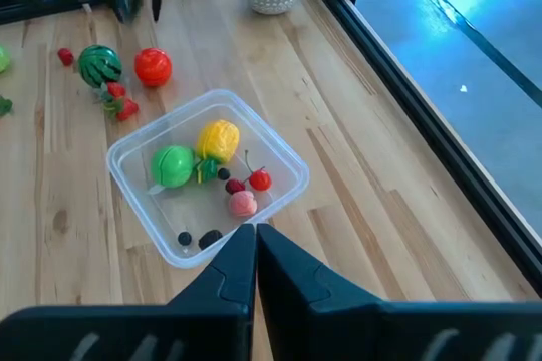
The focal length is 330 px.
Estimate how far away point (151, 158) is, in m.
0.43
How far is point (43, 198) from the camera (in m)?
0.41
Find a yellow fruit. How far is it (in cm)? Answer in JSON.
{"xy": [216, 139], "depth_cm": 39.1}
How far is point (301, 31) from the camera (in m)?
0.54
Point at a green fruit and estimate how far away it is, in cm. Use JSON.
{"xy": [171, 164], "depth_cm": 38.2}
